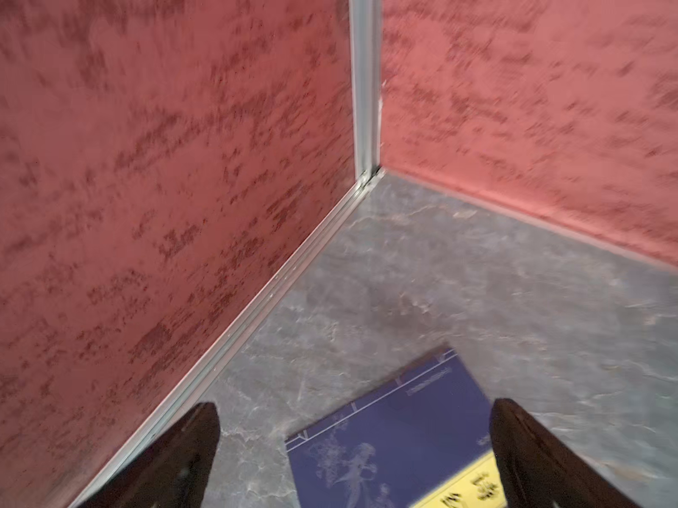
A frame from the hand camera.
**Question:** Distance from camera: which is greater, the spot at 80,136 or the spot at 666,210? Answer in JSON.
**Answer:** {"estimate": "spot at 666,210"}

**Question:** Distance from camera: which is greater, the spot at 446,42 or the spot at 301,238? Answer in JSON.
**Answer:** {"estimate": "spot at 301,238"}

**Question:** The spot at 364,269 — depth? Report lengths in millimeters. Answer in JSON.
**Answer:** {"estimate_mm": 379}

